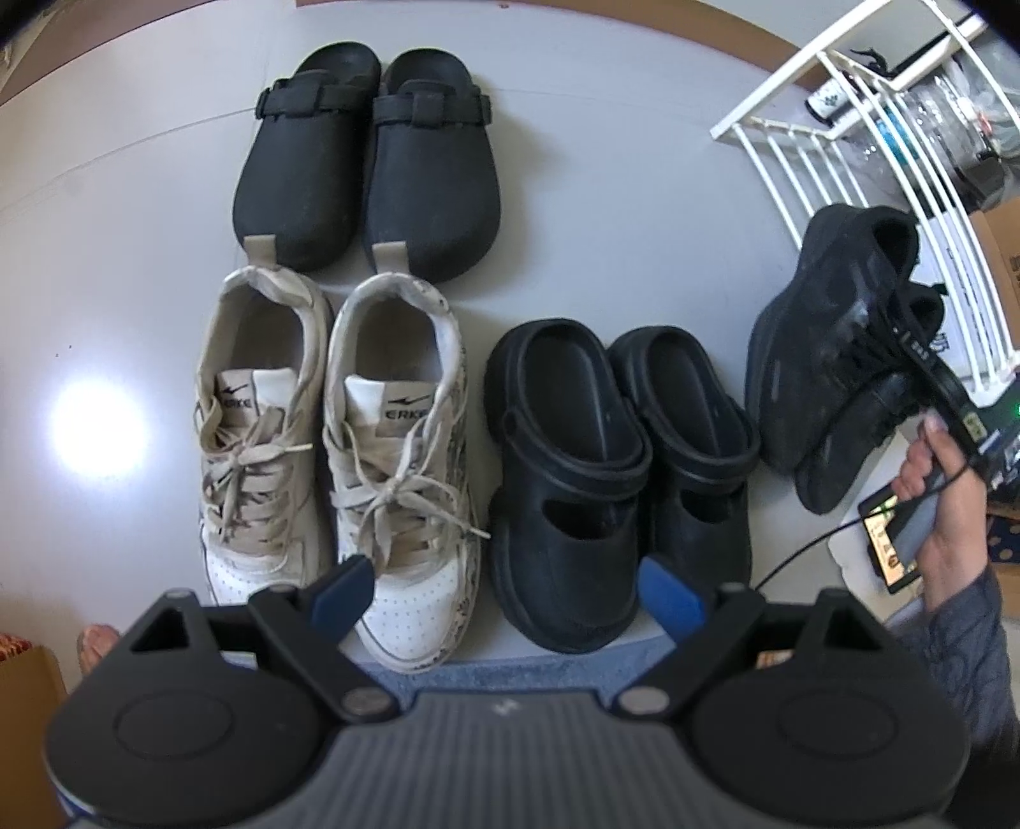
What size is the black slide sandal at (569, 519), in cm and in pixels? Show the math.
Real size ≈ 25.4 cm
Endpoints: (564, 320), (573, 653)
Apparent size = sqrt((573 - 564)^2 + (653 - 320)^2) = 333 px
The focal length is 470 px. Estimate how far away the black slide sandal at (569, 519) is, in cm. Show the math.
Depth = focal length * real size / apparent size = 470 * 25.4 / 333 = 35.8 cm
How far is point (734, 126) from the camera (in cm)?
44.4
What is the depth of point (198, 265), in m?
0.343
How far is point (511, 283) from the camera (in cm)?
40.3
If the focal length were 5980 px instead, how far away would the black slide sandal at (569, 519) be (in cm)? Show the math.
Depth = focal length * real size / apparent size = 5980 * 25.4 / 333 = 456.1 cm
